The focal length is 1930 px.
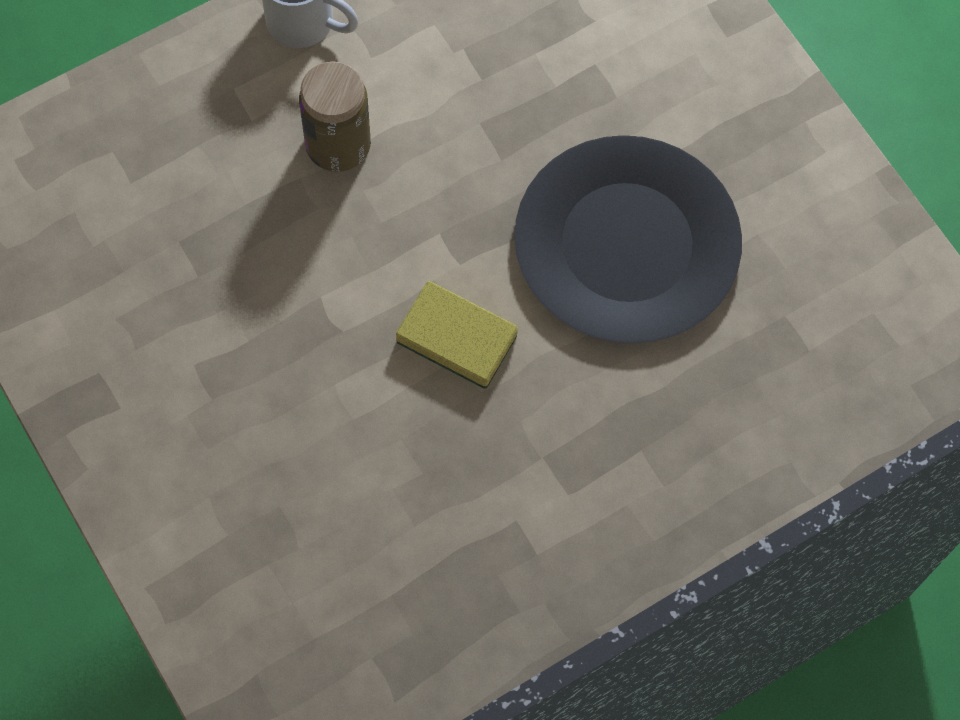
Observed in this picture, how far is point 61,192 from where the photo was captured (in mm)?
1981

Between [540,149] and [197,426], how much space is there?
459 mm

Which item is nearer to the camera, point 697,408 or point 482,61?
point 697,408

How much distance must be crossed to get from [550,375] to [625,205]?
0.664 ft

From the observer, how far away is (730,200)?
1975 mm

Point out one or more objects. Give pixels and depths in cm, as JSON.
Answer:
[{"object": "jar", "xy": [335, 116], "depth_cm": 188.6}, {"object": "plate", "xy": [628, 239], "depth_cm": 197.0}]

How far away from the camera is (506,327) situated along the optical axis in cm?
191.1

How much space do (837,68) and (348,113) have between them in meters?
1.264

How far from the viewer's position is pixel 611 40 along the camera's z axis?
2.058m

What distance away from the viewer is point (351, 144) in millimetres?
1943

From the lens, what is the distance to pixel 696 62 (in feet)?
6.728

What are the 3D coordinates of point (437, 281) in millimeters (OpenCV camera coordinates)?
(-43, -80, 1954)

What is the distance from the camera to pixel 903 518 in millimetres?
1871

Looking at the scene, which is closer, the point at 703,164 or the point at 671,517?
the point at 671,517

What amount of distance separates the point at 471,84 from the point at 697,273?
1.042ft

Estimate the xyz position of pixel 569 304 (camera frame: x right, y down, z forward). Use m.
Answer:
(0.090, -0.056, 1.934)

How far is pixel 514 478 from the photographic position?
1.880m

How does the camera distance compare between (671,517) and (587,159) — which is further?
(587,159)
